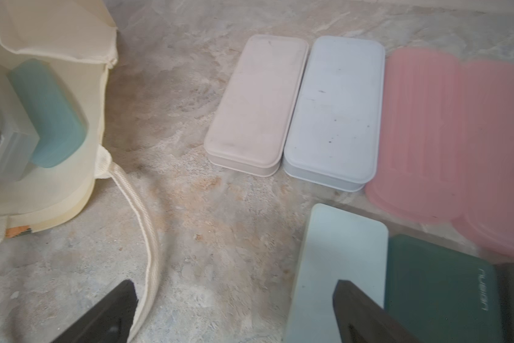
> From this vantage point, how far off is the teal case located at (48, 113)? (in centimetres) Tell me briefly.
Its depth is about 26.5 cm.
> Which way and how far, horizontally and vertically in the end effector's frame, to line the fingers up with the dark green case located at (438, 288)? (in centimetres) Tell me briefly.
It's 15.8 cm right and 6.1 cm down.
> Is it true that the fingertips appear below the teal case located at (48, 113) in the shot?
Yep.
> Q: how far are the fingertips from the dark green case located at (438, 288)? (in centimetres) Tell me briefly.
Something like 17.5 cm.
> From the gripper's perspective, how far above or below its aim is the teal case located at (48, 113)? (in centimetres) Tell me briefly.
Target offset 2.9 cm up.
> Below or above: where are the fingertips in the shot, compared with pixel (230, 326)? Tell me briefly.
In the shot, the fingertips are above pixel (230, 326).
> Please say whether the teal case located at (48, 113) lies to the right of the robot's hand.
Nope
